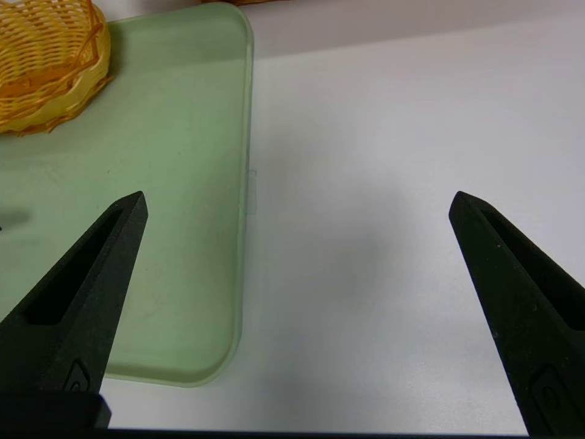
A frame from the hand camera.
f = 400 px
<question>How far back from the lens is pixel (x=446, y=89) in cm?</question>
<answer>25.1 centimetres</answer>
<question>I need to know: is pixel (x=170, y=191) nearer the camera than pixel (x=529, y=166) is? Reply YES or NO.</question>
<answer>NO</answer>
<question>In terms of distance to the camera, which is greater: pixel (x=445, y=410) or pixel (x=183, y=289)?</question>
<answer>pixel (x=183, y=289)</answer>
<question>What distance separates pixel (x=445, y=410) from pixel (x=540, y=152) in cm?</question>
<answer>15.2 centimetres</answer>
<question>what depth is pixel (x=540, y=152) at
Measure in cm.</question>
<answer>23.2 centimetres</answer>
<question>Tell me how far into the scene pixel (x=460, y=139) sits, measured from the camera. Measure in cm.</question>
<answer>24.3 centimetres</answer>
